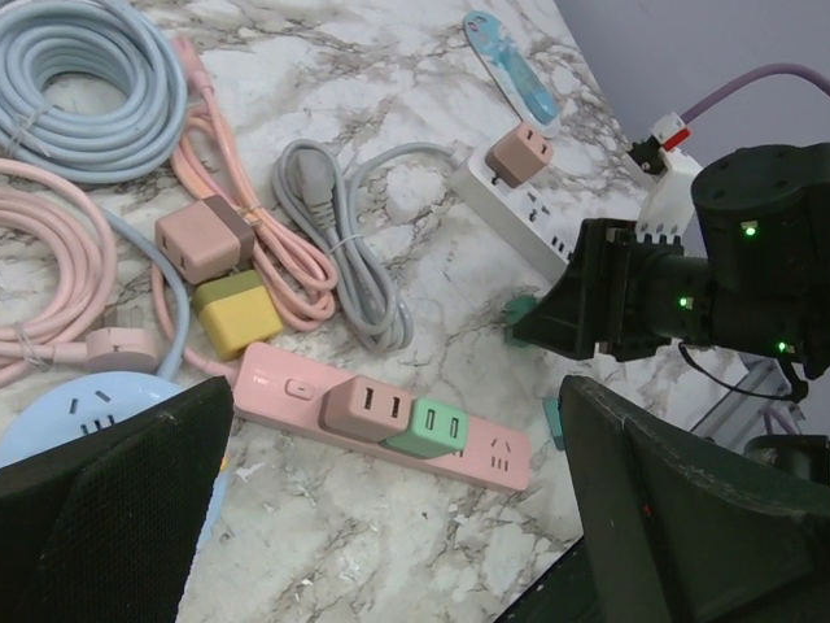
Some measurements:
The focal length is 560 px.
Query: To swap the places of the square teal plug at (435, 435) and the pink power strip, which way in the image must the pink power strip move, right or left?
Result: right
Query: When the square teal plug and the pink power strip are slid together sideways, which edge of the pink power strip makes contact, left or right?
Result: right
